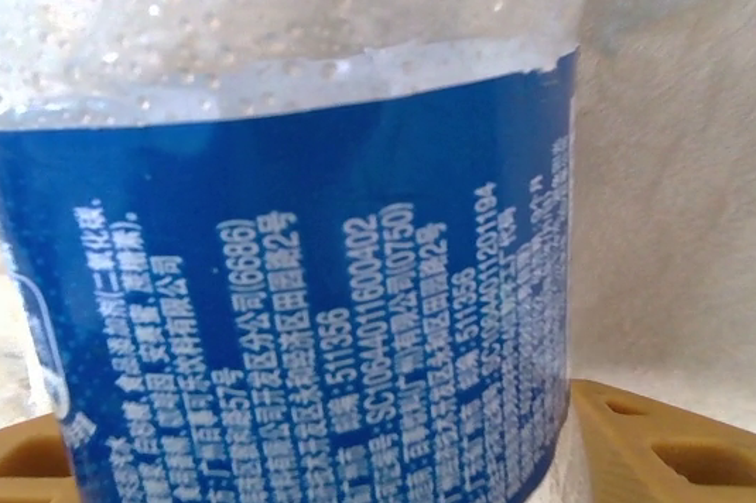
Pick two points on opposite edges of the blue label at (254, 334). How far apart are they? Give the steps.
Physical span ≈ 5.7 cm
Edges: (42, 361), (564, 297)
Apparent span = √((564 - 42)² + (361 - 297)²) = 526 px
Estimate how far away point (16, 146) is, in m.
0.048
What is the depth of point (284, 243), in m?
0.048
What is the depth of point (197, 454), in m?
0.051
